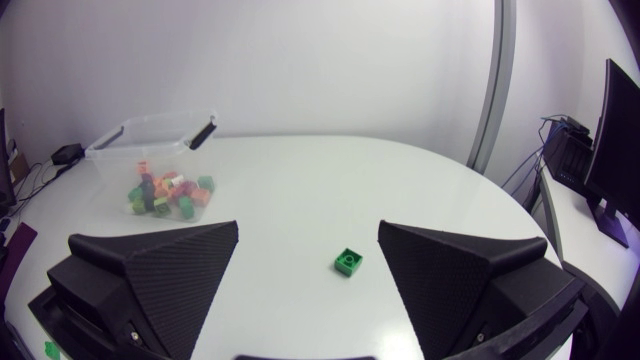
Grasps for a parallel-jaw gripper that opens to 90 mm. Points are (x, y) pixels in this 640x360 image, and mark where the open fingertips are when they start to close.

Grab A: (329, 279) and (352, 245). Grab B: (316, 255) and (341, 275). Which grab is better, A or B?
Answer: A

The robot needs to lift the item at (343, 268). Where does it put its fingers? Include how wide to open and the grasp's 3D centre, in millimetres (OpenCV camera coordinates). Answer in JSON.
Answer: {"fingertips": [[334, 256], [363, 273]], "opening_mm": 55, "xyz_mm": [58, 150, 330]}

